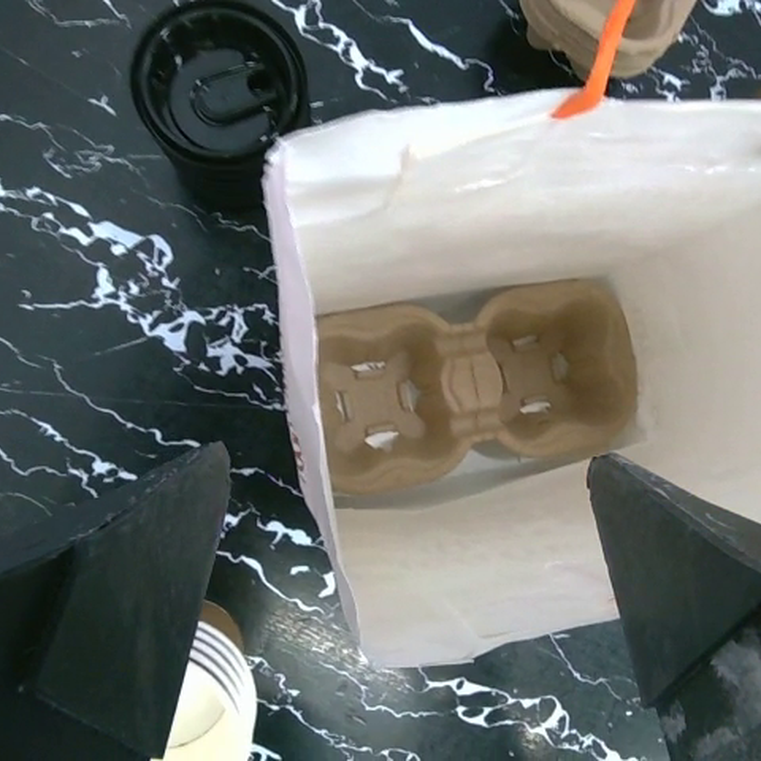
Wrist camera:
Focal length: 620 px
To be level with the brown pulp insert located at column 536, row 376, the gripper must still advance 19.1 centimeters.
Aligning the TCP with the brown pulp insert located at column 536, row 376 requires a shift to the right.
